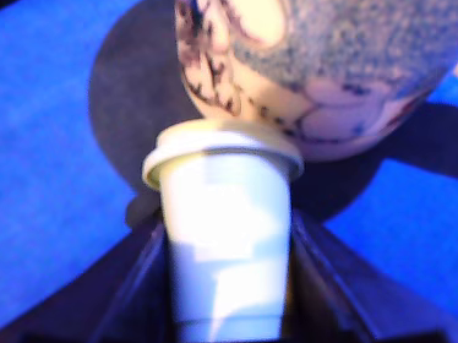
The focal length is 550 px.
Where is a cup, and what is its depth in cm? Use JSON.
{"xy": [221, 173], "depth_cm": 11.3}
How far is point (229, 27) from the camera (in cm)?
11.3
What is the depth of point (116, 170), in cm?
14.2
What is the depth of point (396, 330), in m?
0.07
